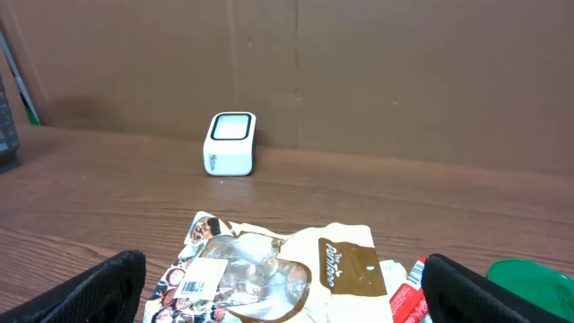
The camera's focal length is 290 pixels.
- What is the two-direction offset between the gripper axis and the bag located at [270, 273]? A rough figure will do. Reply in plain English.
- Roughly 2 centimetres left and 16 centimetres down.
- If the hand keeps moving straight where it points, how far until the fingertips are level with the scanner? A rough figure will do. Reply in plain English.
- 42 centimetres.
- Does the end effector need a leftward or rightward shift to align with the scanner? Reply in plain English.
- Going by the photo, left.
